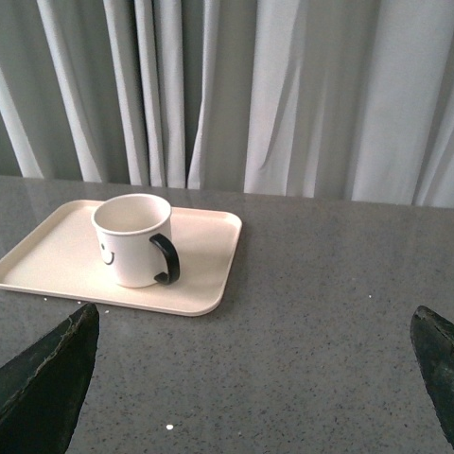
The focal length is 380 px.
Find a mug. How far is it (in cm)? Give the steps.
Location: (128, 222)
Endpoints: (128, 195), (142, 287)
Size in the image = √((142 − 128)² + (287 − 195)²) = 93 px
Actual size ≈ 11.9 cm
Depth = focal length × actual size / size in the image = 380 × 11.9 / 93 = 48.6 cm
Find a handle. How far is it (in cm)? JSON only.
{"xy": [160, 240], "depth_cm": 42.5}
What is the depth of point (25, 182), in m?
0.74
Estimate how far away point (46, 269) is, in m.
0.50
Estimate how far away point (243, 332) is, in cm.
40.9
